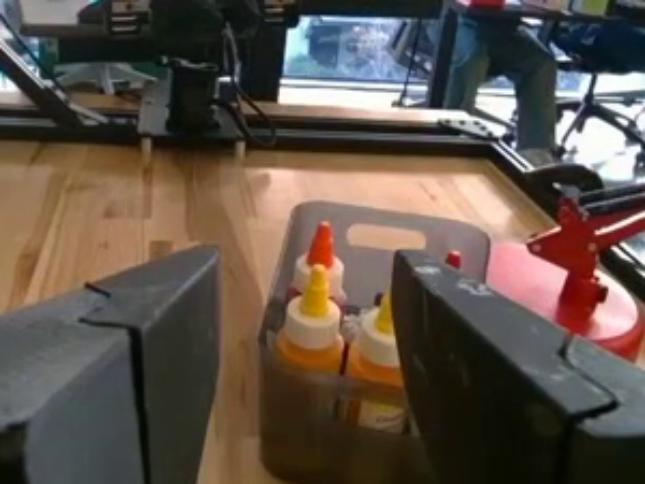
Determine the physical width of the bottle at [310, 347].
26 mm
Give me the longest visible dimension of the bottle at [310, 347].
46 mm
